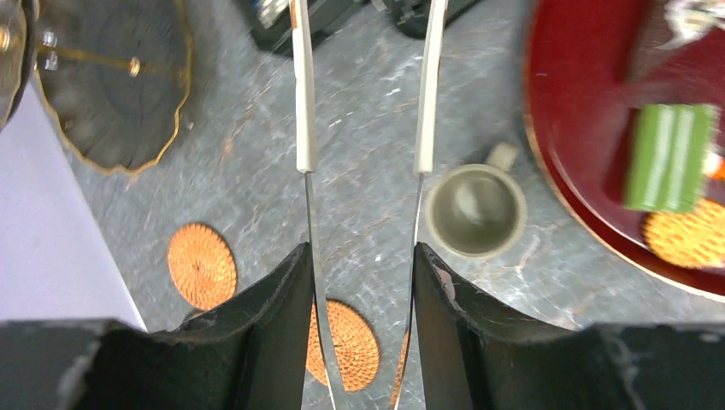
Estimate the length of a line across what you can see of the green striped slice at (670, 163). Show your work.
Actual size ≈ 6.4 cm
Edges: (663, 211), (679, 105)
Apparent size = √((679 − 663)² + (211 − 105)²) = 107 px
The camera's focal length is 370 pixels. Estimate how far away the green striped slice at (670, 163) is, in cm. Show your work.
Depth = focal length × actual size / apparent size = 370 × 6.4 / 107 = 22.1 cm
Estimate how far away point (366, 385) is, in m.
0.373
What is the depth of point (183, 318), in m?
0.472
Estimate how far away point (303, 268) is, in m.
0.114
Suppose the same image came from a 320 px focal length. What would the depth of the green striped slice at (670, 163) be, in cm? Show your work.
Depth = focal length × actual size / apparent size = 320 × 6.4 / 107 = 19.1 cm
